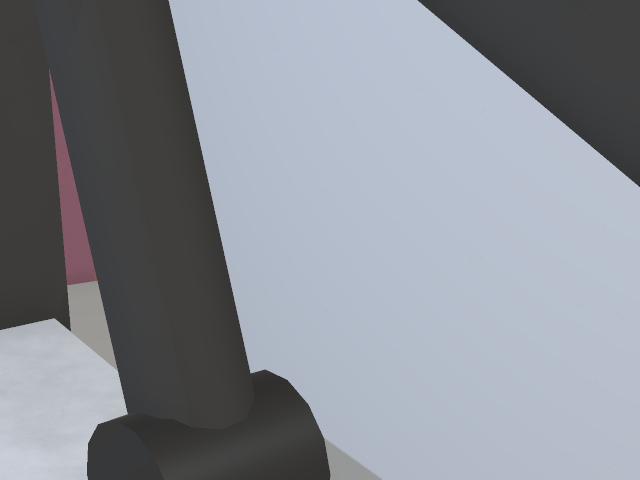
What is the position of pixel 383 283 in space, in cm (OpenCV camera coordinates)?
(3.8, 2.6, 84.1)

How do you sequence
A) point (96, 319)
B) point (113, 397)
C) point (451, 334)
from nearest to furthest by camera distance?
point (451, 334) < point (113, 397) < point (96, 319)

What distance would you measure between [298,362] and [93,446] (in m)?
0.417

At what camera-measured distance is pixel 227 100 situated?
3.203 ft

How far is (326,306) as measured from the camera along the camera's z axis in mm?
907

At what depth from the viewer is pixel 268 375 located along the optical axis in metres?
0.562

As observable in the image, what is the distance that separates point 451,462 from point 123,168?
1.199ft

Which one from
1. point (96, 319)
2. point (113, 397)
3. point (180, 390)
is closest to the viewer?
point (180, 390)

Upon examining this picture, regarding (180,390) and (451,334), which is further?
(451,334)

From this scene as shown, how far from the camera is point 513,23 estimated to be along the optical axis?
0.318m

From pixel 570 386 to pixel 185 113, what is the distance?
276mm

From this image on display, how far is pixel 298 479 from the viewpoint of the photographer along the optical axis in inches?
21.20

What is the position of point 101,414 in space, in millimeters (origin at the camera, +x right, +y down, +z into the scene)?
(-136, 109, 871)

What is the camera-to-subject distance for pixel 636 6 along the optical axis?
29.6 centimetres

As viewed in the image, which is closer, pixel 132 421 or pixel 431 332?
pixel 132 421

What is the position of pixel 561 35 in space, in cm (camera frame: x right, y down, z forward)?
(5.3, -4.5, 30.7)

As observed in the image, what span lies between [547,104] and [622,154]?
1.10 inches

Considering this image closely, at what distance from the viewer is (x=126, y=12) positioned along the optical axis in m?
0.515

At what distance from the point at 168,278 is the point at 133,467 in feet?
0.236

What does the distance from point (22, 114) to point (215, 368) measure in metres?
0.499

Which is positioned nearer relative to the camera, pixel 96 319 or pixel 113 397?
pixel 113 397

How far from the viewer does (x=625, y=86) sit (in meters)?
0.295

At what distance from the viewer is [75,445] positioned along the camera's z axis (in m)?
0.830
